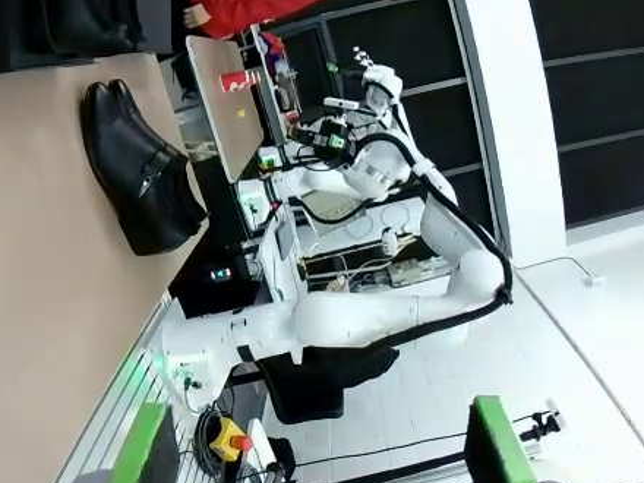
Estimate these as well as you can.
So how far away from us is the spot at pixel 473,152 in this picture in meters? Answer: approx. 4.76 m
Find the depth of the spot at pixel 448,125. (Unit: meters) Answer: approx. 4.69 m
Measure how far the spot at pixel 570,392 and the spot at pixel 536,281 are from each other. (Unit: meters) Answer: approx. 1.47 m
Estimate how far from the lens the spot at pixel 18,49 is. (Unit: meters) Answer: approx. 0.44 m
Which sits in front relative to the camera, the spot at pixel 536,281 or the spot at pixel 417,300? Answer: the spot at pixel 417,300
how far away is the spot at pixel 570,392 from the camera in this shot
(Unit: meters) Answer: approx. 3.04 m
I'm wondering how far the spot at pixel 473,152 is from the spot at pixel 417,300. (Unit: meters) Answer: approx. 4.05 m
